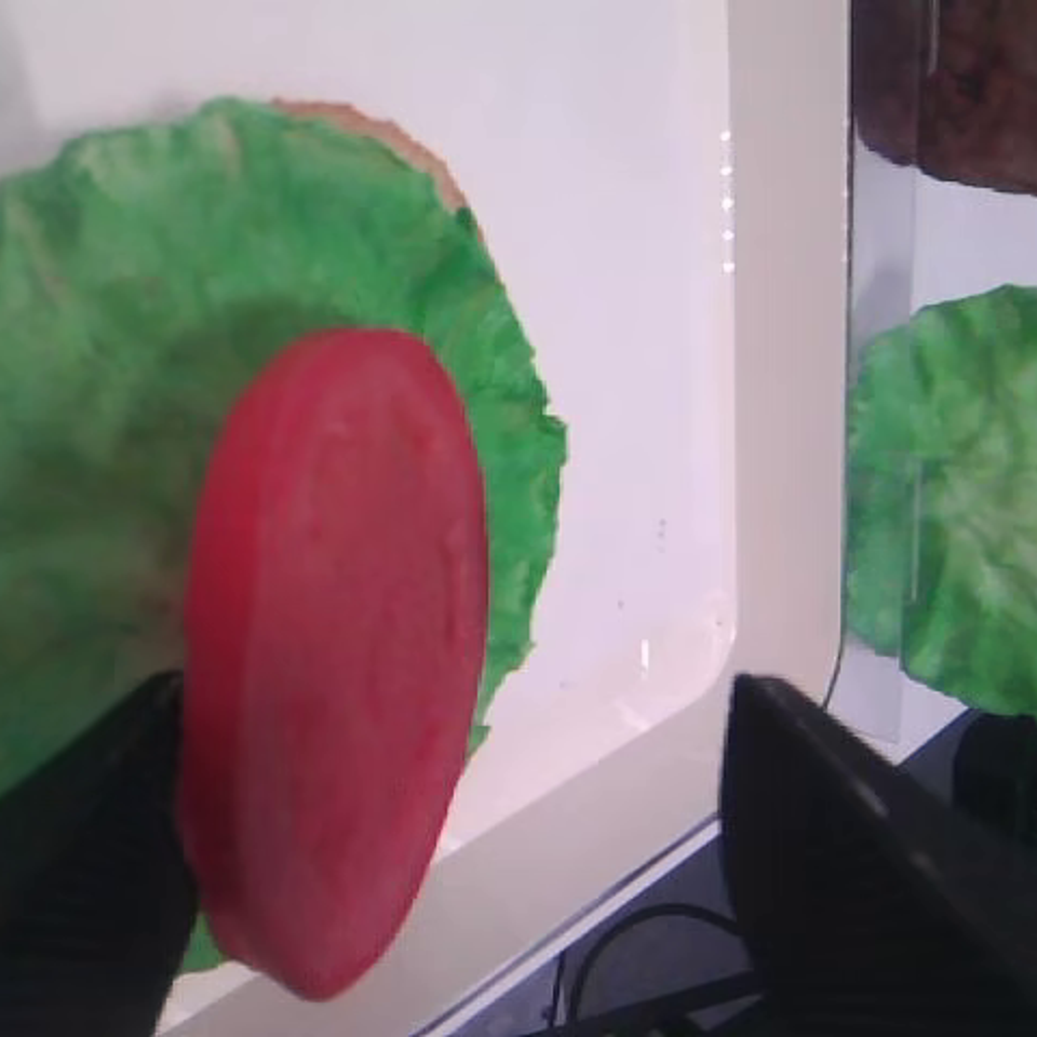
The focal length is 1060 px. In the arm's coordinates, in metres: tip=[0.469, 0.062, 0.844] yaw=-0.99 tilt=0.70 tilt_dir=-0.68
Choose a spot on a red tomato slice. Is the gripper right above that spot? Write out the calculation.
Red tomato slice: at (335, 651)
Spot straight below the gripper: (411, 685)
Error right in the image ~ -0.014 m
Error up in the image ~ 0.009 m
Image right, in the arm's axes = (cos(yaw), sin(yaw)) = (cos(-0.99), sin(-0.99)) = (0.549, -0.836)
Image up, in the arm's axes = (-sin(yaw), cos(yaw)) = (0.836, 0.549)
Move = error right * image right + error up * image up = -0.014 * (0.549, -0.836) + 0.009 * (0.836, 0.549) = (0.000, 0.017) m
Goal = tip + move = (0.469, 0.062) + (0.000, 0.017) = (0.469, 0.079) m
Length of the move = sqrt(0.000**2 + 0.017**2) = 0.017 m
Lined up (within 0.02 m)? 0.017 < 0.02, so yes
